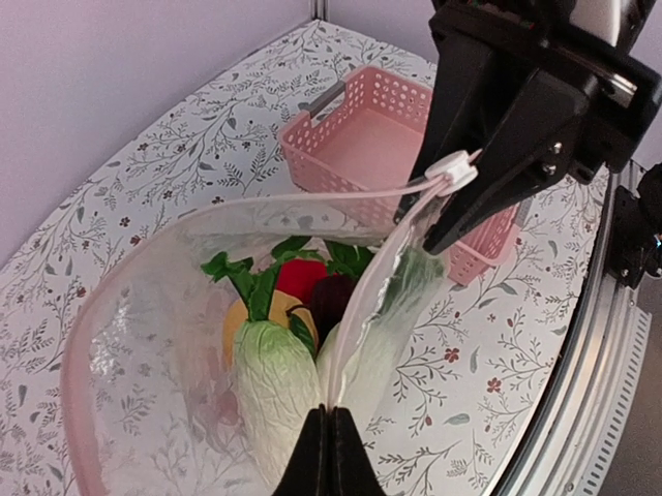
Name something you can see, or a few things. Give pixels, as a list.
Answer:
- zipper (352, 195)

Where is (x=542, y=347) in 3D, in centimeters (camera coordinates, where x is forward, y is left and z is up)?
(36.1, -26.0, -12.6)

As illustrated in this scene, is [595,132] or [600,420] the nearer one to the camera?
[595,132]

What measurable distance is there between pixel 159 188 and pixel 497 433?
539 mm

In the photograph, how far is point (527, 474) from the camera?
291 millimetres

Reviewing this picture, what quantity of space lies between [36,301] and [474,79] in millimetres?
562

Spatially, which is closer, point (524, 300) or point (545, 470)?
point (545, 470)

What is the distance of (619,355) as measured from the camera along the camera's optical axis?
0.35 m

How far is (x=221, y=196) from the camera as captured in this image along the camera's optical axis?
0.46 metres

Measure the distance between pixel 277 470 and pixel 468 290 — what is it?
0.30m

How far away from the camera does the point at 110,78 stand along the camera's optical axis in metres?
0.43

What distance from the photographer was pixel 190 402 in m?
0.33

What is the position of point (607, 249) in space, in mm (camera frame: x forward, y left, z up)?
(420, -425, -9)

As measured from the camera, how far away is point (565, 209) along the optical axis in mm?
458

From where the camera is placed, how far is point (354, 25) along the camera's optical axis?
71.1cm

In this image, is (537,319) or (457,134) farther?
(537,319)

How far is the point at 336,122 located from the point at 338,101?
69mm

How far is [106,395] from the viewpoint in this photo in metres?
0.33
